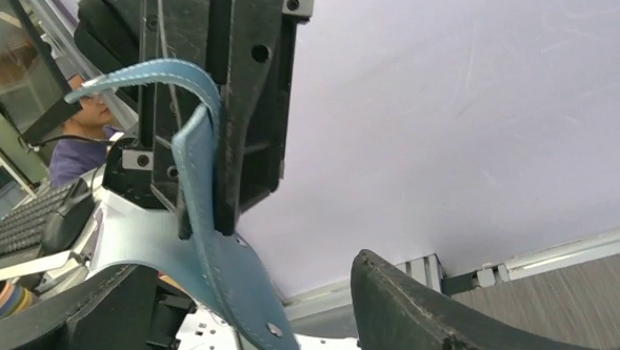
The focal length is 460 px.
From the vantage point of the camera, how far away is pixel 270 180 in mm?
220

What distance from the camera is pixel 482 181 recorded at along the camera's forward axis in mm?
676

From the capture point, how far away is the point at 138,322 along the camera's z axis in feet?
0.391

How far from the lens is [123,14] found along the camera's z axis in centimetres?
25.9

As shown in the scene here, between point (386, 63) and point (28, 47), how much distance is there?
435 mm

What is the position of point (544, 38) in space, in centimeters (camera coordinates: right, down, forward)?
(27.2, -15.9, 57.3)

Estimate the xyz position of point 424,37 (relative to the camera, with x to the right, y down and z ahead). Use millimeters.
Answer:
(138, -168, 587)

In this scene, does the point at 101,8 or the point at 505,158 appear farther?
the point at 505,158

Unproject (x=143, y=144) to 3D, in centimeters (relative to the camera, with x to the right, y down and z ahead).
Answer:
(-8.2, -1.5, 21.9)

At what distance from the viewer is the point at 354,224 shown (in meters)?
0.743

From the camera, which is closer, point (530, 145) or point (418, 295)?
point (418, 295)

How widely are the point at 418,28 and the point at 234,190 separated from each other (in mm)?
498

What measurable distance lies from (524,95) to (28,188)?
164.00 inches

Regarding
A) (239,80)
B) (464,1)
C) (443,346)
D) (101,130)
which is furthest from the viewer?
(101,130)

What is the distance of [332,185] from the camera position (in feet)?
2.331

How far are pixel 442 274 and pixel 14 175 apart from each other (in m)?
4.009

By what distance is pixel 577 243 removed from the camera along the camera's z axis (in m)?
0.675

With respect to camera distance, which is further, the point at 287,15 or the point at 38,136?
the point at 38,136

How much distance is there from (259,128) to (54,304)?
0.434ft

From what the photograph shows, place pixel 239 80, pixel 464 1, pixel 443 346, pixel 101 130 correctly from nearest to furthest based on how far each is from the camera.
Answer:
pixel 443 346 → pixel 239 80 → pixel 464 1 → pixel 101 130

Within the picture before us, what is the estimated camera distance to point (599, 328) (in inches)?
20.56

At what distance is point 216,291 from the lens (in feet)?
0.474

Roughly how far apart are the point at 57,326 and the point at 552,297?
62.3 centimetres
